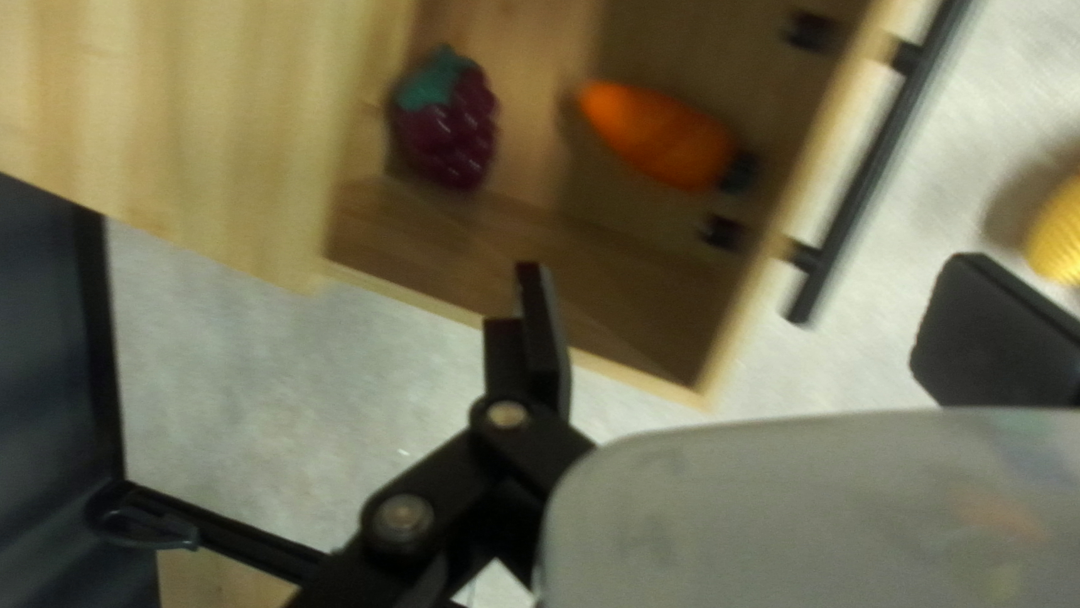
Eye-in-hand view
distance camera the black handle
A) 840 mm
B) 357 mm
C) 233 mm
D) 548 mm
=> C)
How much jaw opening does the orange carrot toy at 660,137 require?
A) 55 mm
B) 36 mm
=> B)
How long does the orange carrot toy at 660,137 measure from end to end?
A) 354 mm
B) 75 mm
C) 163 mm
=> B)
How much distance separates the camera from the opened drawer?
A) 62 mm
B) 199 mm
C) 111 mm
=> B)
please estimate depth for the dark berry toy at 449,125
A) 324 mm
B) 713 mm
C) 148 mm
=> A)
